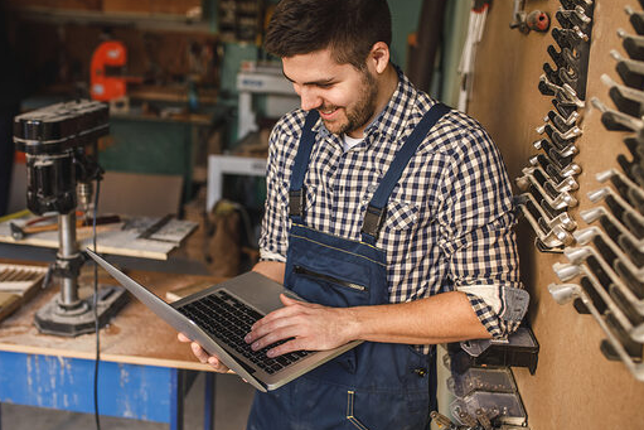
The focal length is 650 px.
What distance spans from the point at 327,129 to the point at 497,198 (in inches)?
15.9

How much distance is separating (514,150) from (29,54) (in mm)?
5908

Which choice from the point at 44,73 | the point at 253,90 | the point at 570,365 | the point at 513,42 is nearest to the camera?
the point at 570,365

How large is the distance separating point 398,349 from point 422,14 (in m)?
2.88

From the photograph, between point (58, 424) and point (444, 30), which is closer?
point (58, 424)

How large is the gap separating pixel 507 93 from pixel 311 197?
0.64 meters

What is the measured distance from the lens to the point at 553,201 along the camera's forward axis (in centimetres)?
111

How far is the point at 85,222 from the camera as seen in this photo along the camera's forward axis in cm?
228

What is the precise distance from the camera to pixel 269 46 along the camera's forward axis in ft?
4.22

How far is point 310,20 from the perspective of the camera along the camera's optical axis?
1.24 meters

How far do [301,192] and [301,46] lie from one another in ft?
1.09

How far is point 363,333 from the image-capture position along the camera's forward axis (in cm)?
129

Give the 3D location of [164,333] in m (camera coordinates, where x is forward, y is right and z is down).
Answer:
(1.91, -0.47, 0.35)

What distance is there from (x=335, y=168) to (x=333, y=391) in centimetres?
48

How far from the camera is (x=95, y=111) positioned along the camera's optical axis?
1.90 m

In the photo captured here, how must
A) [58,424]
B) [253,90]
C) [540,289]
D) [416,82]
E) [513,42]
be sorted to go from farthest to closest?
[253,90], [416,82], [58,424], [513,42], [540,289]

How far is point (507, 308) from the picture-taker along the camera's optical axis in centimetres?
124

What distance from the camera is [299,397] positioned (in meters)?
1.43

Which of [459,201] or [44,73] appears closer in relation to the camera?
[459,201]

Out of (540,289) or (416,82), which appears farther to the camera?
(416,82)

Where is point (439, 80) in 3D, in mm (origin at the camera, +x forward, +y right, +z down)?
(4670, 839, -965)

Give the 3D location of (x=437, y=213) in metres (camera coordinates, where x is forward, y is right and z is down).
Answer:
(1.31, 0.23, 0.00)

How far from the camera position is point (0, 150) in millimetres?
4819
